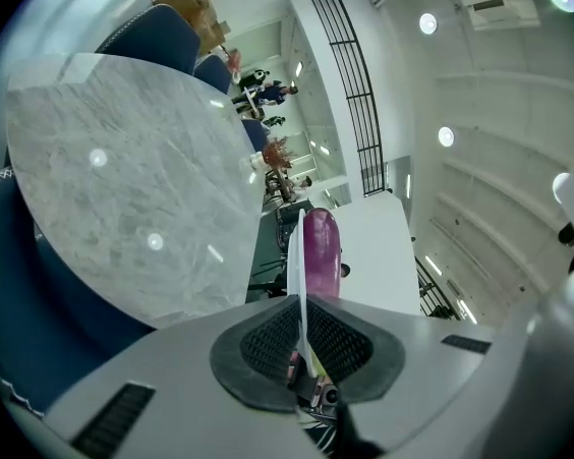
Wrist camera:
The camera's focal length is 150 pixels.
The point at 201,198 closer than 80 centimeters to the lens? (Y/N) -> Y
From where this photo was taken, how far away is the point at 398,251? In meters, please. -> 2.801 meters
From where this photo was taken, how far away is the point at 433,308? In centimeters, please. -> 324.3 centimeters
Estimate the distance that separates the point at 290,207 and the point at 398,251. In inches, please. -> 115.5 inches
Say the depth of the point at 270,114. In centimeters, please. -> 611.0 centimeters
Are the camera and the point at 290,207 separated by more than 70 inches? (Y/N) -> Y
